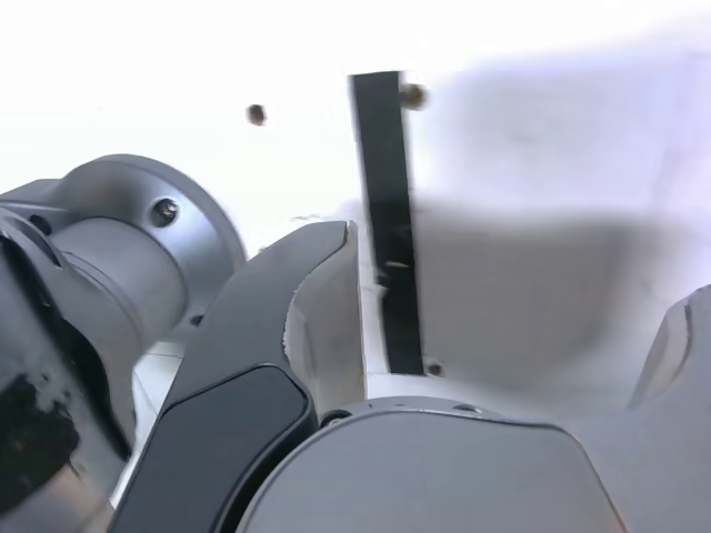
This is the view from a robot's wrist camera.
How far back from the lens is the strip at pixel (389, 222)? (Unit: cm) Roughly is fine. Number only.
19

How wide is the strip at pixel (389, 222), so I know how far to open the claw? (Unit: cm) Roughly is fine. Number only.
2

